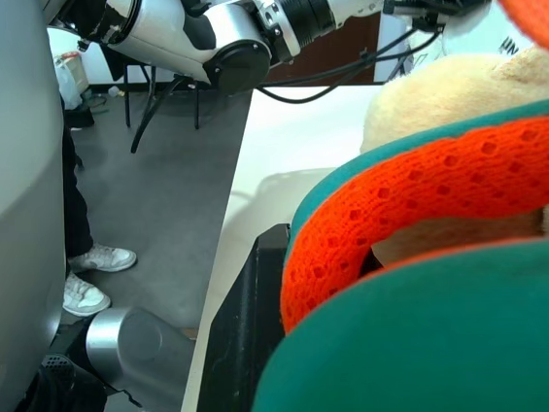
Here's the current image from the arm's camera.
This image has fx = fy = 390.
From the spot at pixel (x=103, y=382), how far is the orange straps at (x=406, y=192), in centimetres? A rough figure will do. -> 42 centimetres
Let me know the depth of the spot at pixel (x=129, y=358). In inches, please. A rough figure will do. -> 15 inches
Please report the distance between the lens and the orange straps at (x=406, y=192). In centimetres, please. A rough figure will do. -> 6 centimetres
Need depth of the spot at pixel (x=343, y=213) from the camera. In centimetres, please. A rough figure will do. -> 6 centimetres
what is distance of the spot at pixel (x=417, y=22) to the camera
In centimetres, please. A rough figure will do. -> 32 centimetres
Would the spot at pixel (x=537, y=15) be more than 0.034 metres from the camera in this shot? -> yep
